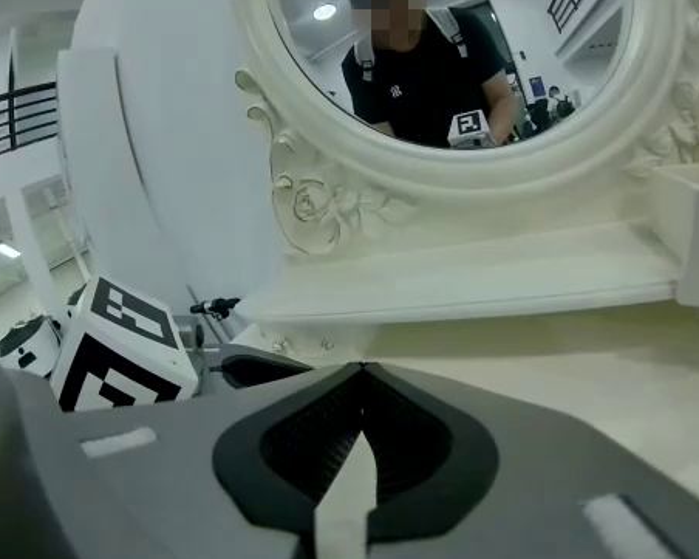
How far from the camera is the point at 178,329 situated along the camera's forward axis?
0.146 m

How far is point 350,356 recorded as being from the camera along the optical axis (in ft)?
0.872

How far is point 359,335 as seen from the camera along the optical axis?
0.273m

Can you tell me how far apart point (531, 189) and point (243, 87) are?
1.291ft

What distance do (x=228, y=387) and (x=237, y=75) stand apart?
386mm

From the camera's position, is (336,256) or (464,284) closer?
(464,284)

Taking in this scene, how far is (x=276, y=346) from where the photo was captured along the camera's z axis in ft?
0.955

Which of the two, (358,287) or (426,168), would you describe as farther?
(358,287)

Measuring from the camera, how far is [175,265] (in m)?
0.806

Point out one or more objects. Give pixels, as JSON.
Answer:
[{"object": "oval mirror", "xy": [450, 6]}]

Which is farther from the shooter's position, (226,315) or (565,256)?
(226,315)

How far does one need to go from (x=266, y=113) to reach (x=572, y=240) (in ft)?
1.306

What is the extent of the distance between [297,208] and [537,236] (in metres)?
0.299

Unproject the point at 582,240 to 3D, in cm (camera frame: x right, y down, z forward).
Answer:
(21.5, -3.0, 15.7)

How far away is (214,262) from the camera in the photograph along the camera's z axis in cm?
62.6

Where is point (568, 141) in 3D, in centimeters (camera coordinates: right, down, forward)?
(18.9, -11.5, 13.1)

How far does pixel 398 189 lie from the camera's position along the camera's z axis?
24.0cm

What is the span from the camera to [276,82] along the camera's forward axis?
9.28 inches
